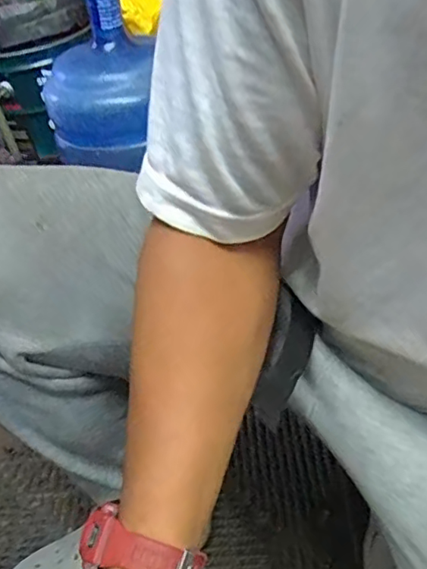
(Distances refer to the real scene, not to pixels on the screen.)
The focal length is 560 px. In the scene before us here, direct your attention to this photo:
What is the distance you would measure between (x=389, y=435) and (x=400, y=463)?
2.0cm

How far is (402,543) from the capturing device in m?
0.357

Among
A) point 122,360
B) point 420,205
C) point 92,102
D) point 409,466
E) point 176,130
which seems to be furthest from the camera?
point 92,102

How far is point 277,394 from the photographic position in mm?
375

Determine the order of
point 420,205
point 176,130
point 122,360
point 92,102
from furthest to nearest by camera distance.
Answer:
point 92,102, point 122,360, point 176,130, point 420,205

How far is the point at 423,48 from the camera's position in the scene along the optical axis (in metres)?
0.234

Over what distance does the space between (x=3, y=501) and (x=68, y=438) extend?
1.173 ft

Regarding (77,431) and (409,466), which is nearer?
(409,466)

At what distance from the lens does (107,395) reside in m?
0.498

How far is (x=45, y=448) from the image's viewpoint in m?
0.490

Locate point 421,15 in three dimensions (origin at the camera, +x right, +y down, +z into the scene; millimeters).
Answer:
(75, -96, 227)

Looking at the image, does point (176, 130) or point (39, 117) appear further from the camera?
point (39, 117)

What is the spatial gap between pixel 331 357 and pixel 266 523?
0.400 meters

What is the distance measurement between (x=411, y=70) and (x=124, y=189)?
0.832 feet

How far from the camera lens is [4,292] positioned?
1.178 ft

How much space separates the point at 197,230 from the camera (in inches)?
13.24

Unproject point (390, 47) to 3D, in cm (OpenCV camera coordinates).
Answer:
(6.7, -8.9, 23.6)

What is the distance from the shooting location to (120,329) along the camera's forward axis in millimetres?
419

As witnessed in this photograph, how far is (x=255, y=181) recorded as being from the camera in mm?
311

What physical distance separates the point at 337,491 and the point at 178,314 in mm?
515

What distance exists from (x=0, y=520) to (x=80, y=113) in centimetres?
64.2

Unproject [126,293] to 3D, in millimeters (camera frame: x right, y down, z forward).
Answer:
(-65, 8, 414)

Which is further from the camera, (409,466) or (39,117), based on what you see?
(39,117)
